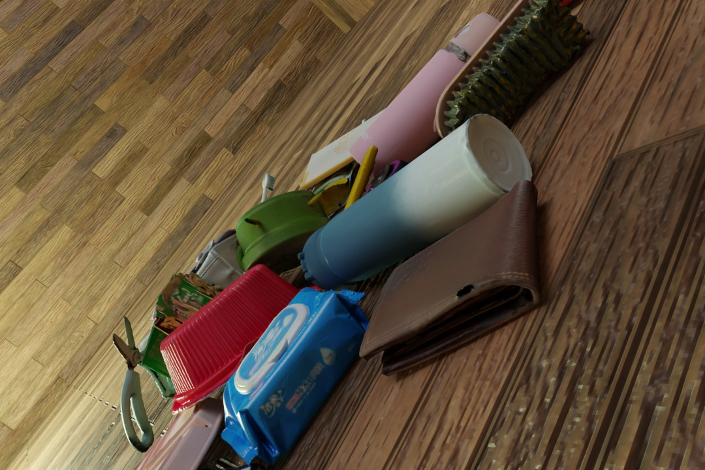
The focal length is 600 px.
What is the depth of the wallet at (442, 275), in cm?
38.2
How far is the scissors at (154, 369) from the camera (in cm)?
76.2
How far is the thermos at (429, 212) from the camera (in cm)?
48.9
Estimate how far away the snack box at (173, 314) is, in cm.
77.0
